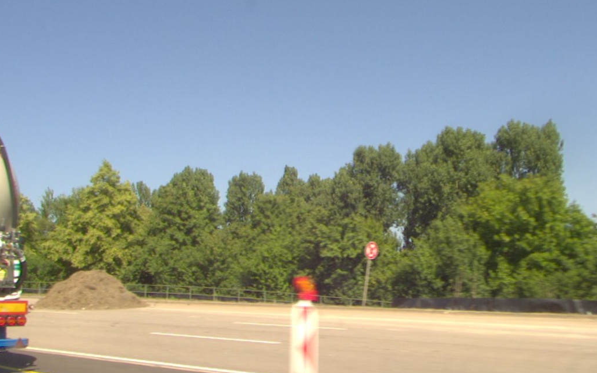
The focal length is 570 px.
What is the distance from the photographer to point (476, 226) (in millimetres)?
34031

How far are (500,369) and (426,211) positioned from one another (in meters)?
50.5

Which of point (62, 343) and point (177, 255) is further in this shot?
point (177, 255)

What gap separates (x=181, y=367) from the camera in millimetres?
10225

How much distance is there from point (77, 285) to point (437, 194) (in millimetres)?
42002

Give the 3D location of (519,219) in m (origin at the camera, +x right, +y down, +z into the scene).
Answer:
(11.64, 1.66, 29.97)

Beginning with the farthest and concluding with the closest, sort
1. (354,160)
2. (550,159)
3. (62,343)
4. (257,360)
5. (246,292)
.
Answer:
(354,160)
(550,159)
(246,292)
(62,343)
(257,360)

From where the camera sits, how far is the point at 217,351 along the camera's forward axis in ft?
40.5

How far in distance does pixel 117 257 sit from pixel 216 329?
100ft

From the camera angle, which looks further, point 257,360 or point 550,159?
point 550,159

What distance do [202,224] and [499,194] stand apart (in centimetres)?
2251

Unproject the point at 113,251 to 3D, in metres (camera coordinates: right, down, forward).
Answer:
(-14.14, 4.82, 43.50)

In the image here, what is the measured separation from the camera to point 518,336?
15096 millimetres

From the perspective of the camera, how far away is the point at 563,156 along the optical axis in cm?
6618

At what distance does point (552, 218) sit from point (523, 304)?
591cm

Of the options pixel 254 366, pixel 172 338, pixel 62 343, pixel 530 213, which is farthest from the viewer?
pixel 530 213

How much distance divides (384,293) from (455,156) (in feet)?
95.0

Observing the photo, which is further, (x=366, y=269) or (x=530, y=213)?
(x=366, y=269)

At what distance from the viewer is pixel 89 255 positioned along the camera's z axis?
44.1m

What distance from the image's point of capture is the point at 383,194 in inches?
2630

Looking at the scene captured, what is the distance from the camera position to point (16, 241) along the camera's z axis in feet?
24.3

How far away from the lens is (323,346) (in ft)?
42.7

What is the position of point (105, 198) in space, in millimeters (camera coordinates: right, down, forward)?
(-15484, 930, 46259)
